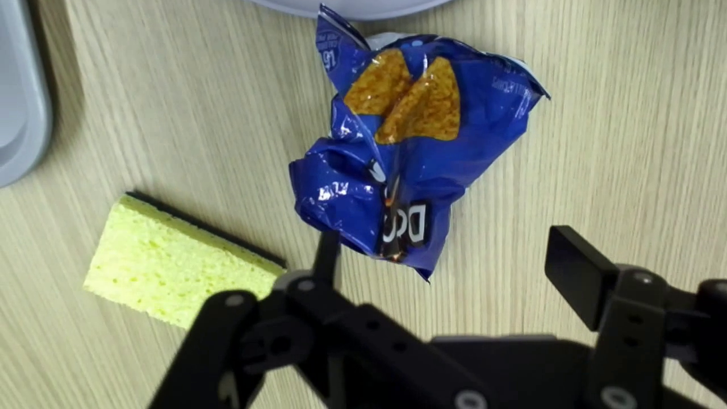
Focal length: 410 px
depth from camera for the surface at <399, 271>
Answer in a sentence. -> The camera is separated from the surface at <399, 271> by 11.2 in.
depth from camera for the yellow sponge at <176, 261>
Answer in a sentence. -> The camera is separated from the yellow sponge at <176, 261> by 10.1 in.
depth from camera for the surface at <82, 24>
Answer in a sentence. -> The camera is separated from the surface at <82, 24> by 8.7 in.
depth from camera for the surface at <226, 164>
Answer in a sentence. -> The camera is separated from the surface at <226, 164> by 9.9 in.
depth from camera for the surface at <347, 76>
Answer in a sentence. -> The camera is separated from the surface at <347, 76> by 7.3 in.
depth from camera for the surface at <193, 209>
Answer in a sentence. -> The camera is separated from the surface at <193, 209> by 10.4 in.
